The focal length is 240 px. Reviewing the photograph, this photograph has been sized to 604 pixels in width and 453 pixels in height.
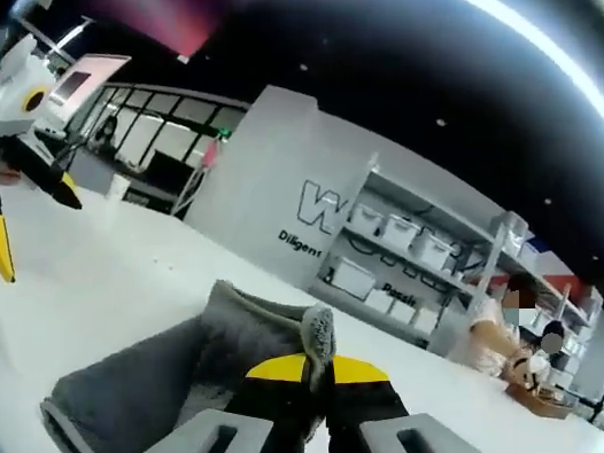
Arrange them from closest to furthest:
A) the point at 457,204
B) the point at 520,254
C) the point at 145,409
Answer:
1. the point at 145,409
2. the point at 520,254
3. the point at 457,204

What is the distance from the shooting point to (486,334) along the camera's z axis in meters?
0.850

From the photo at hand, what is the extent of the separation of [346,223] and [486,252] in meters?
1.846

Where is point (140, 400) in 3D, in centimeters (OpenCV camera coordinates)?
(-12.3, 12.6, 11.5)

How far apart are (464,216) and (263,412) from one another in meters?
3.191

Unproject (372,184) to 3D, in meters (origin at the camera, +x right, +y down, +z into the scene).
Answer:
(0.721, -0.444, 2.408)

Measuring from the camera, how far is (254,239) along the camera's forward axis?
2.727m

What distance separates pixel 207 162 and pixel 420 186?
248.9 centimetres

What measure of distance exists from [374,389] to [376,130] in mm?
3110

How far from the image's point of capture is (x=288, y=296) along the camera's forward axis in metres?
0.757

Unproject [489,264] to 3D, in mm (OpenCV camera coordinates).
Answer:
(1796, 329, 1804)

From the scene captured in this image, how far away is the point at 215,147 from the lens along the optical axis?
8.471ft

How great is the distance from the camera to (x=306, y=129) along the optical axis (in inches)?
108.72

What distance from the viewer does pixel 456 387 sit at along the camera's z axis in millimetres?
479

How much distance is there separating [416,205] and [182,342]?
2481mm

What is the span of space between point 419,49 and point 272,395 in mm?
2319

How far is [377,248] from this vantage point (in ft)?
8.428

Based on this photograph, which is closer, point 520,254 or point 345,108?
point 520,254

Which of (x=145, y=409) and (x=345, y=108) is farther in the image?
(x=345, y=108)

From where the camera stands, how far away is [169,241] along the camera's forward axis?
631 millimetres

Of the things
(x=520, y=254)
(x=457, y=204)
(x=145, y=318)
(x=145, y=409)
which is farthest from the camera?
(x=457, y=204)

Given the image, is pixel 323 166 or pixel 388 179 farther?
pixel 323 166

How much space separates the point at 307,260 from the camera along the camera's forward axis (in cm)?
265.5
